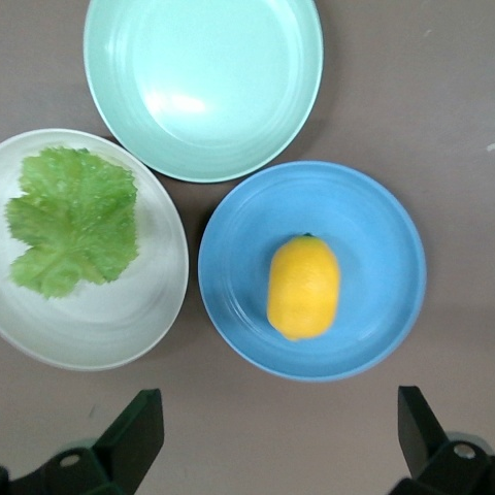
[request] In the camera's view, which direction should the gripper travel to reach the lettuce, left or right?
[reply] left
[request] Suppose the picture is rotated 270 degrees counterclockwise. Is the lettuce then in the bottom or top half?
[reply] top
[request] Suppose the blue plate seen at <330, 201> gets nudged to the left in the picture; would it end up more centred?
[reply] yes
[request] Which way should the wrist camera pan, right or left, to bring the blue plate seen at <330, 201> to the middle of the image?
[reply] right
